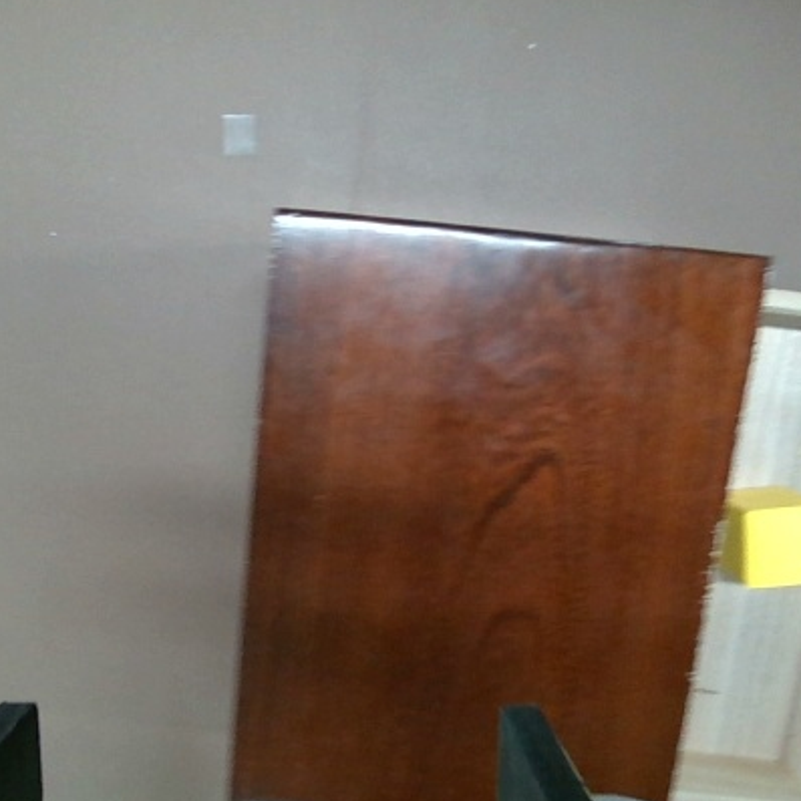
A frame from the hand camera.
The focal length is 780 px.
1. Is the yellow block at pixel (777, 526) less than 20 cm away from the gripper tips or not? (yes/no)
no
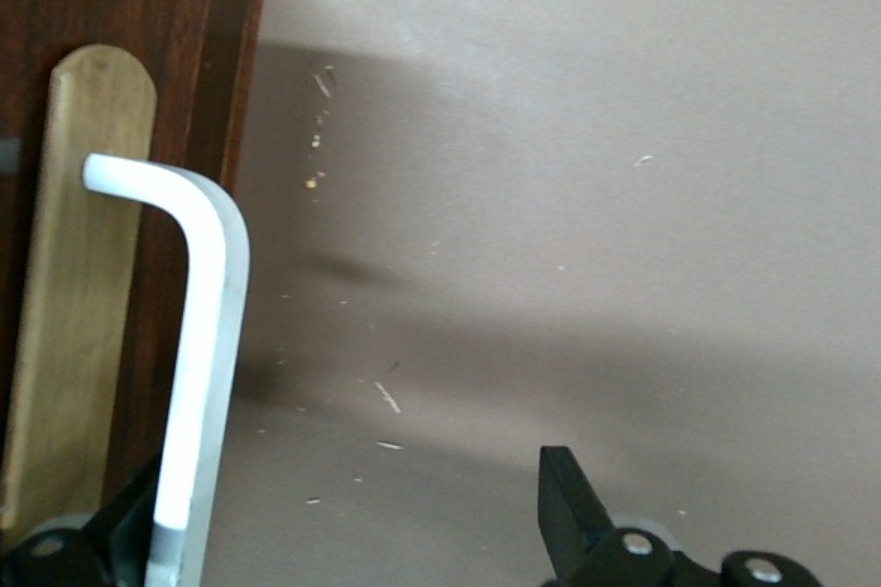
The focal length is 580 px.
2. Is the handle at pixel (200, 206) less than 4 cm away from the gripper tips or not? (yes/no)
no
